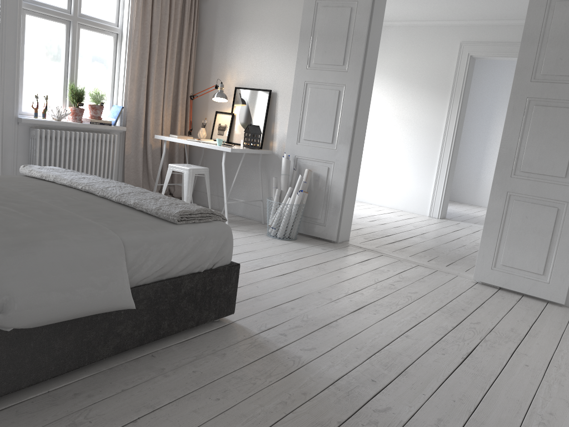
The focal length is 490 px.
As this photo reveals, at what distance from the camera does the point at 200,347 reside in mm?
2280

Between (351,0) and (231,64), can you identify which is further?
(231,64)

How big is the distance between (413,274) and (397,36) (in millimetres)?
4720

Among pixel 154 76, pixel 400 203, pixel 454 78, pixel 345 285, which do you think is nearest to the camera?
pixel 345 285

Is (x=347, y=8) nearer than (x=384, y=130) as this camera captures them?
Yes

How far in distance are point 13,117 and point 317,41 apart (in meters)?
2.79

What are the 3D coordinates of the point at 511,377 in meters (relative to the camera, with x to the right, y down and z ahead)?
(1.10, 0.80, 2.39)

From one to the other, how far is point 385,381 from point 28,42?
418 centimetres

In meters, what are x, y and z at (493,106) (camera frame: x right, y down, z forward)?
(3.95, -1.99, 9.31)

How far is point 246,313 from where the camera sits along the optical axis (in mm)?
2752

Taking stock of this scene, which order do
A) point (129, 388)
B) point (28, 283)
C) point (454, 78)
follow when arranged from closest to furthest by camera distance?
point (28, 283)
point (129, 388)
point (454, 78)

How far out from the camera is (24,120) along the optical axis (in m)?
4.30

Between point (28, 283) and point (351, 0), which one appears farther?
point (351, 0)

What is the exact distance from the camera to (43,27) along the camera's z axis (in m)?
4.47

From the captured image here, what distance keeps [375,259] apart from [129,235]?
2.74m

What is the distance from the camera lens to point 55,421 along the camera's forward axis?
163 centimetres

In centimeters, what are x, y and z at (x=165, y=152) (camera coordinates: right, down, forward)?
(-133, -66, 553)

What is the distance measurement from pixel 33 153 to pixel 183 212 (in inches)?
112

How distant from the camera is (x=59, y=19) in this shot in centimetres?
455

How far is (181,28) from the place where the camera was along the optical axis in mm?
5490

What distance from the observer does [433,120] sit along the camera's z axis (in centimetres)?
721

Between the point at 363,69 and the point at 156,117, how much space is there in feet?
7.58

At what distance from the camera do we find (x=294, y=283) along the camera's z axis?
11.1 ft
